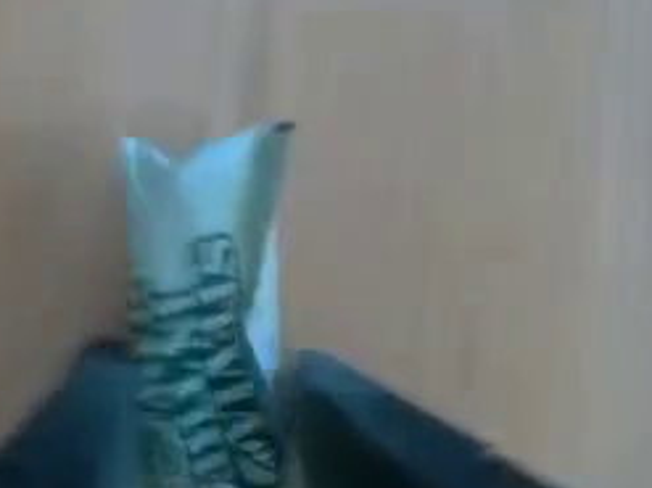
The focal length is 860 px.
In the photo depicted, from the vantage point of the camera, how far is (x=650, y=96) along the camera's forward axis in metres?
0.105

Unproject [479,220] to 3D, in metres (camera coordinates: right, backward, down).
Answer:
(0.016, -0.101, -0.003)

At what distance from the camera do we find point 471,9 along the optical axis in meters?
0.100

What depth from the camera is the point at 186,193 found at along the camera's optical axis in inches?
3.59

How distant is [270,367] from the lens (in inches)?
3.71

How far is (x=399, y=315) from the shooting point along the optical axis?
0.323ft

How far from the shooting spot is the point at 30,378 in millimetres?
88

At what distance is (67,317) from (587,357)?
0.191 feet

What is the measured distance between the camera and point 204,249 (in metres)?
0.092

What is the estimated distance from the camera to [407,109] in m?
0.098

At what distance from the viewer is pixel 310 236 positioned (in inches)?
3.78

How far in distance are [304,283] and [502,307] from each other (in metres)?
0.022

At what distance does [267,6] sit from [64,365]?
45 mm

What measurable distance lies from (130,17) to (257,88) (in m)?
0.016

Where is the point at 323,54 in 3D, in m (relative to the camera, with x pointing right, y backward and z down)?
(-0.001, -0.096, -0.021)

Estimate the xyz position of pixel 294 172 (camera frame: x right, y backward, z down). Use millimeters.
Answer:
(-4, -95, -8)

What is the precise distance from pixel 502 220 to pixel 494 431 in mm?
23

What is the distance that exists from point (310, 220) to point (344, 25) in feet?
0.072
